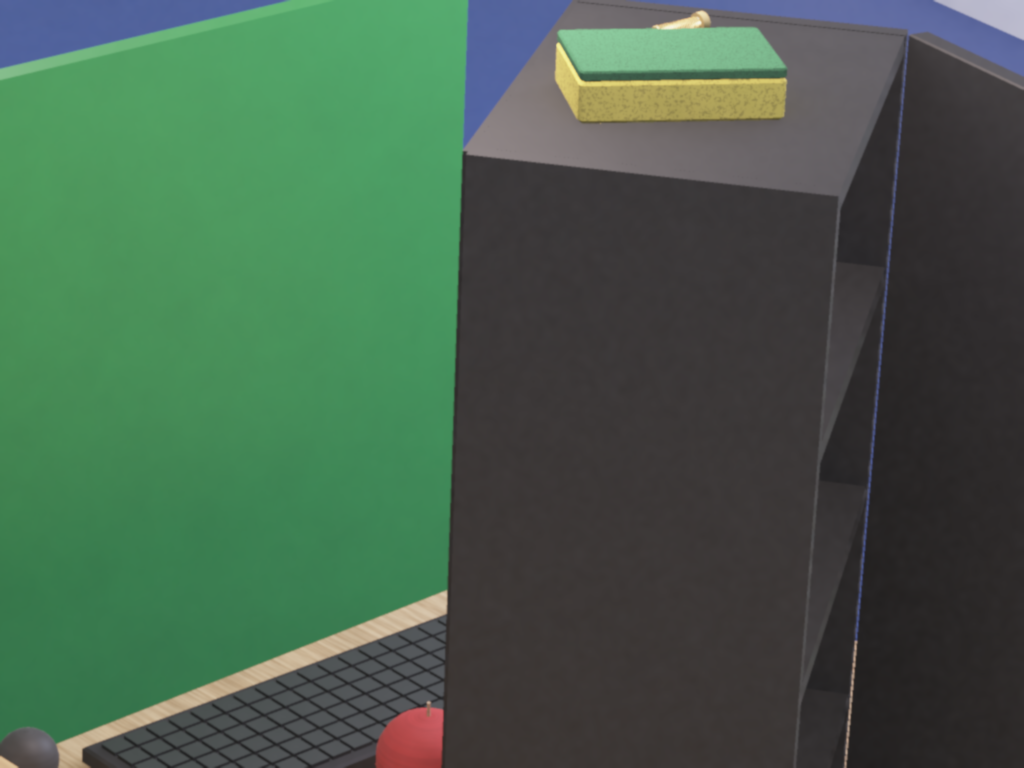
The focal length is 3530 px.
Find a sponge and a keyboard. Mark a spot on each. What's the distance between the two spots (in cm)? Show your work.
Sponge: pixel (670, 75), depth ≈ 188.6 cm
Keyboard: pixel (296, 712), depth ≈ 246.8 cm
Gap in the image plane ≈ 45.9 cm
Depth gap = 246.8 - 188.6 = 58.2 cm
Straight-line distance = √(gap in the image plane² + depth gap²) = √(45.9² + 58.2²) = 74.1 cm
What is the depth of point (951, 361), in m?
2.079
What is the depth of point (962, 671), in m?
2.123
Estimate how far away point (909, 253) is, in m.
2.097
